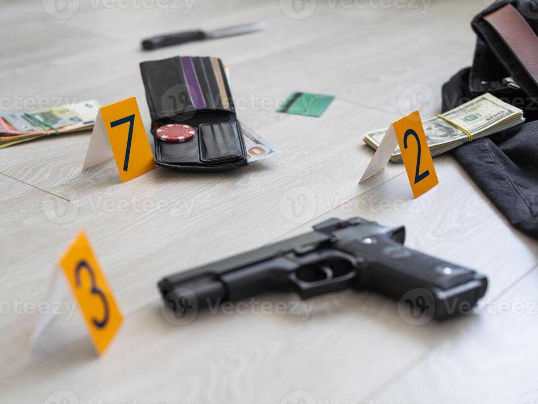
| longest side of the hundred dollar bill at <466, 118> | 14.8 cm |
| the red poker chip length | 3.6 cm |
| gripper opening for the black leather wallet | 8.6 cm |
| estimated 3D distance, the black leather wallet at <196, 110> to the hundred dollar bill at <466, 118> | 26.4 cm |
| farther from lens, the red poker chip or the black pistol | the red poker chip |
